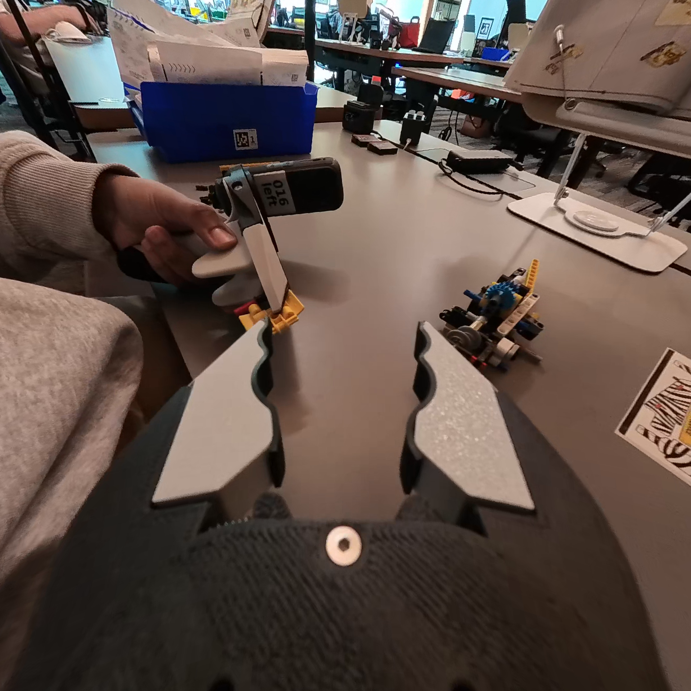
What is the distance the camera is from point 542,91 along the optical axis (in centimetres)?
36.0

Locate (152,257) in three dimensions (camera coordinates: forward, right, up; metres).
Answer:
(0.225, -0.150, 0.068)

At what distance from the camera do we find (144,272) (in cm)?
23.6

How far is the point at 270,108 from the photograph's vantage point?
492 mm

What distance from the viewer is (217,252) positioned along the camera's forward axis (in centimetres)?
20.9

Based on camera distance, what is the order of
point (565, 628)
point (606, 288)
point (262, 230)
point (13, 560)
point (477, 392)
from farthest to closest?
point (606, 288) → point (262, 230) → point (13, 560) → point (477, 392) → point (565, 628)

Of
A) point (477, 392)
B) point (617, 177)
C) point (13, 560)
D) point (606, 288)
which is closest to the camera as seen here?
point (477, 392)

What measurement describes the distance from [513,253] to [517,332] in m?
0.18

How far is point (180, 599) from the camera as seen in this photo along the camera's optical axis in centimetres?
4.4

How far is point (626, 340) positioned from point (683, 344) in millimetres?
58

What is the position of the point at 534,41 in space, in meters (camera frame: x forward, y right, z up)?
(0.362, 0.236, 0.380)

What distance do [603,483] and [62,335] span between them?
1.061 ft

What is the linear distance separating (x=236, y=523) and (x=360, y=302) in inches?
9.71

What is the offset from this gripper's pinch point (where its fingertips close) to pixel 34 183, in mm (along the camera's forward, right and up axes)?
(74, -243, 113)

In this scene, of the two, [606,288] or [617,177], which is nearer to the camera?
[606,288]

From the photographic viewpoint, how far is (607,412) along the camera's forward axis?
22.1cm

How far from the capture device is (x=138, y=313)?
27.1cm

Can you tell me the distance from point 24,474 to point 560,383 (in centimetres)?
32.5

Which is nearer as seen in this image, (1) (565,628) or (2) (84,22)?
(1) (565,628)

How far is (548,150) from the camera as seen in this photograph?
1743mm

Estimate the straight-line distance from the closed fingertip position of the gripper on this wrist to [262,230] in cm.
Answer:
9.5

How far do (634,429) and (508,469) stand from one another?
0.23 metres

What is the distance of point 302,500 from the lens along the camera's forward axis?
16.3 centimetres

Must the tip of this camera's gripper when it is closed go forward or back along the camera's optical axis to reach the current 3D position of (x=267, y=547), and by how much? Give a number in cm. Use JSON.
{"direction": "back", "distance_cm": 10.3}

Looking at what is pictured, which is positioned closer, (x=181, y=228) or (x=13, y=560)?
(x=13, y=560)

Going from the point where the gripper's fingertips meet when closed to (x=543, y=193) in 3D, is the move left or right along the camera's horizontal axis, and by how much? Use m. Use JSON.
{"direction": "right", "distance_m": 0.369}

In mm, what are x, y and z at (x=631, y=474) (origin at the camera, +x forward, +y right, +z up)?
(190, 187, -85)
